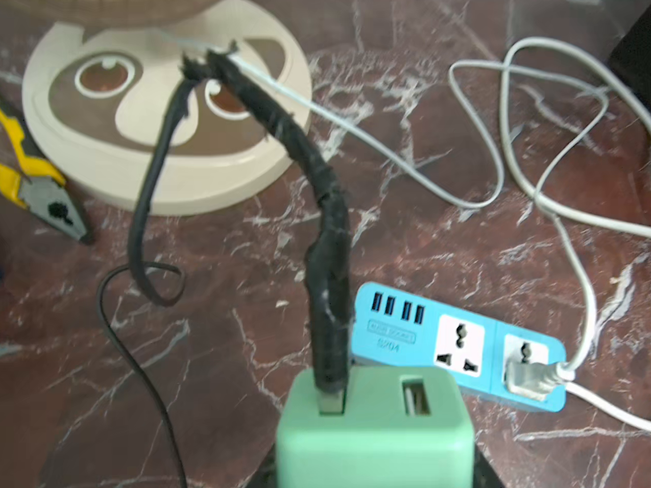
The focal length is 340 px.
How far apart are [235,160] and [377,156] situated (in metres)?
0.12

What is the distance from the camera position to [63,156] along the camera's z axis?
27.6cm

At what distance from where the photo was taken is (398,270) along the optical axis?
0.912 feet

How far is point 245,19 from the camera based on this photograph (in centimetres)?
34.0

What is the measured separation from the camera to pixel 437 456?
6.2cm

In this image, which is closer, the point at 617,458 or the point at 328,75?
the point at 617,458

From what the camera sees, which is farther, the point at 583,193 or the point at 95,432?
the point at 583,193

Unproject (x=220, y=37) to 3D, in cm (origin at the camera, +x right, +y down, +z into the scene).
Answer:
(-8.8, -16.9, 32.2)

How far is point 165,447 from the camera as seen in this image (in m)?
0.23

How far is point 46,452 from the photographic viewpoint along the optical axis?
0.23 meters

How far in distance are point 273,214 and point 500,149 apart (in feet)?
0.76

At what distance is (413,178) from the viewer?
1.024 ft

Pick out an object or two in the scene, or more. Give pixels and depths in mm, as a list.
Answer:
- green adapter (374, 456): 63 mm

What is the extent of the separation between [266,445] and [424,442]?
19.7 centimetres

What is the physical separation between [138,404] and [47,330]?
7.8cm

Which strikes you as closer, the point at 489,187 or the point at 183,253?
the point at 183,253

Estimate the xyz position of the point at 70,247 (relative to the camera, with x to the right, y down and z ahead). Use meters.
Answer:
(-0.179, 0.003, 0.274)

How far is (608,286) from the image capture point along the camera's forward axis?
281 mm
